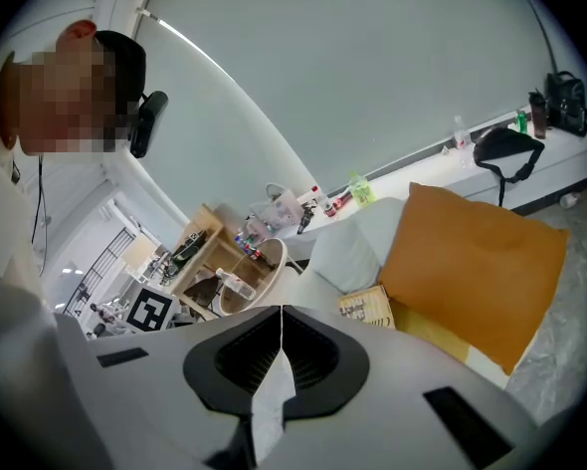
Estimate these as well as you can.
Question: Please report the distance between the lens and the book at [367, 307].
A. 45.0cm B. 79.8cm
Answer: A

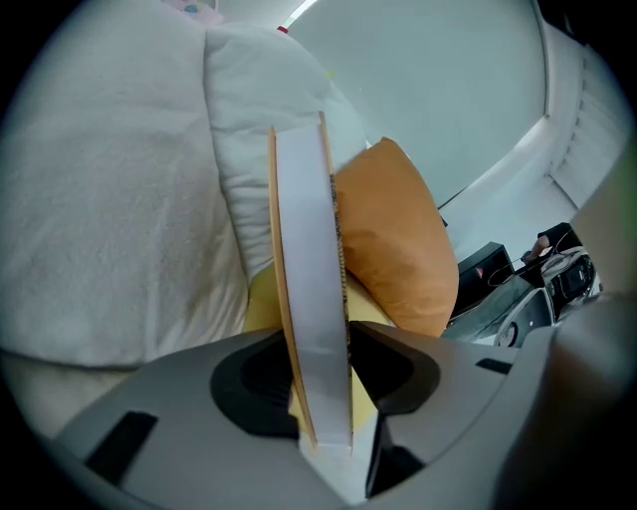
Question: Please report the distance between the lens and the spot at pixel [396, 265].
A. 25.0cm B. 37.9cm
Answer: A

